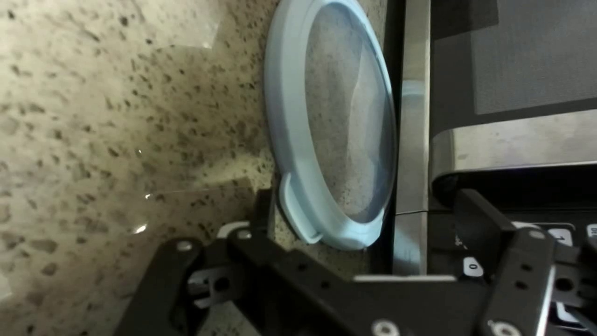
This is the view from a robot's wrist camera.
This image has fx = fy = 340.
**Can you estimate how far the spot at [491, 102] is from the spot at [360, 32]?
Options: 11.4 cm | 17.0 cm | 5.1 cm | 7.6 cm**
11.4 cm

**Order the spot at [364, 131] and the spot at [108, 176] by distance to the camera: which is closest?
Options: the spot at [108, 176] | the spot at [364, 131]**
the spot at [108, 176]

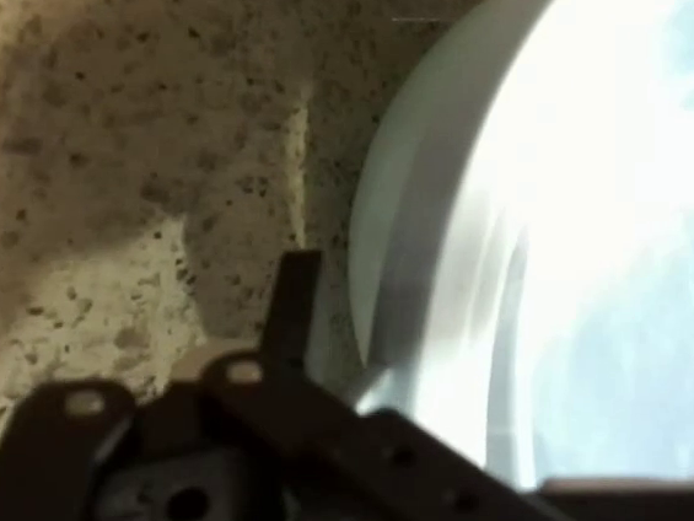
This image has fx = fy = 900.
**Can you estimate how far the spot at [342, 478] is from the spot at [398, 23]?
Options: 31.3 cm | 18.8 cm | 52.0 cm | 11.3 cm**
18.8 cm

**Order the spot at [398, 23] and the spot at [388, 261] by distance to the camera: which is closest?
Options: the spot at [398, 23] | the spot at [388, 261]**
the spot at [388, 261]

